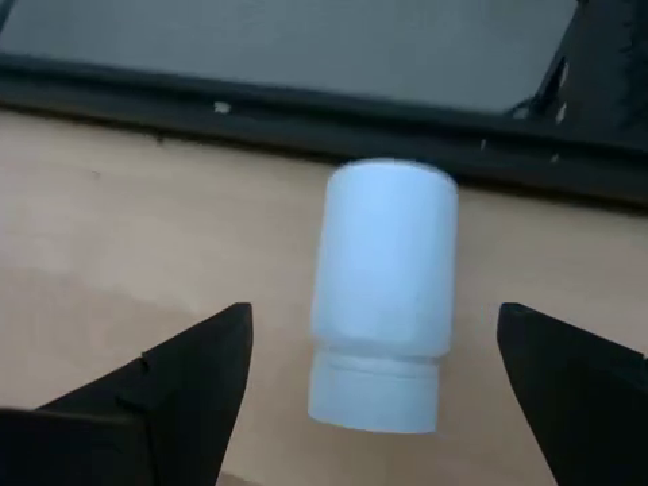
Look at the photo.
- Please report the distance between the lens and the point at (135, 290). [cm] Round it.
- ~17 centimetres.
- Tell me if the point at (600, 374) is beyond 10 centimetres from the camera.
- Nope.
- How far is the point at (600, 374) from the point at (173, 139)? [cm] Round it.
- ~17 centimetres.
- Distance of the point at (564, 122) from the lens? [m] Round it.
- ~0.13 metres.
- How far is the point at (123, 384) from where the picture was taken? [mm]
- ~65 millimetres.
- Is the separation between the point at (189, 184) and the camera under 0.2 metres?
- Yep.
